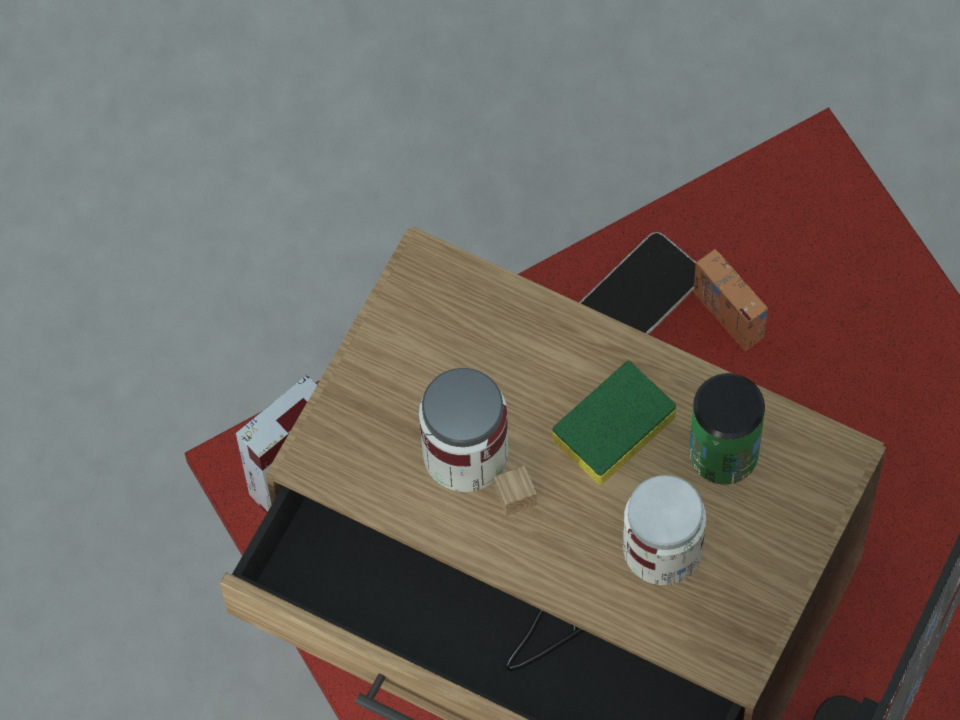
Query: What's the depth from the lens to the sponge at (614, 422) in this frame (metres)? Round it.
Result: 3.4 m
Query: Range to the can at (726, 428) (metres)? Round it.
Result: 3.3 m
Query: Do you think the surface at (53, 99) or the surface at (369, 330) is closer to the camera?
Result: the surface at (369, 330)
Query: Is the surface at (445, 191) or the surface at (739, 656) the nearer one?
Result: the surface at (739, 656)
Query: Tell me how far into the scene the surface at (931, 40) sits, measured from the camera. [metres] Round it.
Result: 4.6 m
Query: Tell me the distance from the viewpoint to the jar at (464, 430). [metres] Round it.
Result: 3.3 m
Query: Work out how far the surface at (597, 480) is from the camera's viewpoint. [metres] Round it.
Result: 3.4 m
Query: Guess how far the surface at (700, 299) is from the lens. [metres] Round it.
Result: 3.8 m
